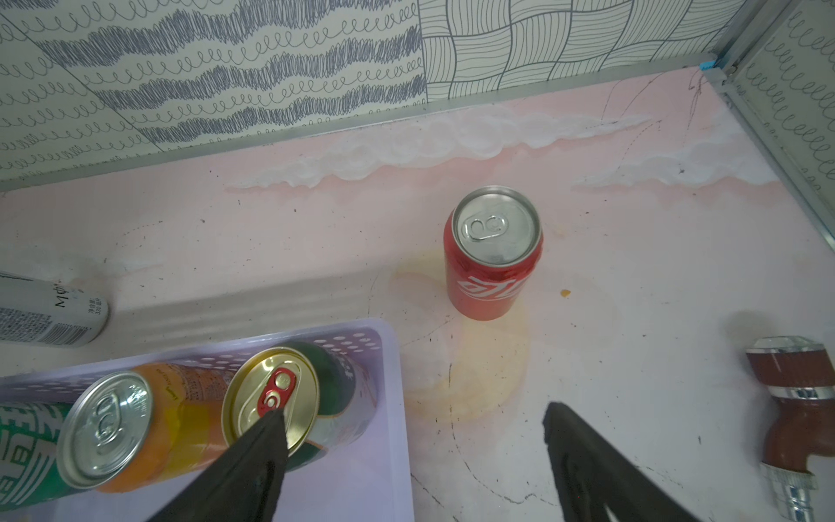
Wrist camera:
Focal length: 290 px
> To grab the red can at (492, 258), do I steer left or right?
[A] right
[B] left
[A] right
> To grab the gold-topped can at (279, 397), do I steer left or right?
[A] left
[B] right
[A] left
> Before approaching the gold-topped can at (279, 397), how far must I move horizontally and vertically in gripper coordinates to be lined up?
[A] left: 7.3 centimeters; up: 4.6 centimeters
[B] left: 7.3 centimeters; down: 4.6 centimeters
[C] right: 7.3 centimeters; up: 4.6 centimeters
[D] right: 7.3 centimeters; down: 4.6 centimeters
[B] left: 7.3 centimeters; down: 4.6 centimeters
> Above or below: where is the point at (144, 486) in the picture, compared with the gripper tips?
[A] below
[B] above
[A] below
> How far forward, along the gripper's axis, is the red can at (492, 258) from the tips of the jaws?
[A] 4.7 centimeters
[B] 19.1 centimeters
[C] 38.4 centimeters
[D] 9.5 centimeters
[D] 9.5 centimeters
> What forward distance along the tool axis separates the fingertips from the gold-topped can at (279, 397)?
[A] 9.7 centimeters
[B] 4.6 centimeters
[B] 4.6 centimeters
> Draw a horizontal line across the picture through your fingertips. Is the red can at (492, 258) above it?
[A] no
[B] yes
[B] yes
